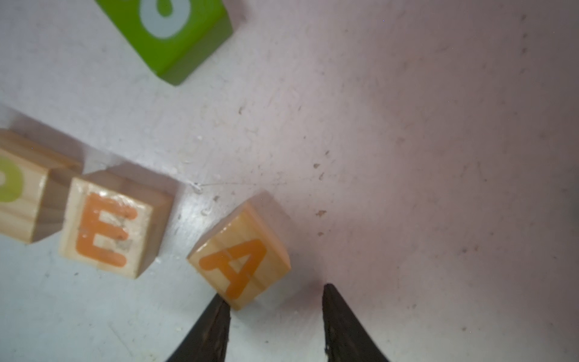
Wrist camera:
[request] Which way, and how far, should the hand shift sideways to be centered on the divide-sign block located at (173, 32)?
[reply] Around 0.035 m left.
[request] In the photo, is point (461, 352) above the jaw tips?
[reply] No.
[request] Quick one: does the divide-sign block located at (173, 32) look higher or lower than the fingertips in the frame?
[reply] In the frame, the divide-sign block located at (173, 32) appears higher than the fingertips.
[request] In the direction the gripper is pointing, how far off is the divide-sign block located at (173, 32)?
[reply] Roughly 0.015 m.
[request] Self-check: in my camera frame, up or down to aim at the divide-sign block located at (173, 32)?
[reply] Looks like up.
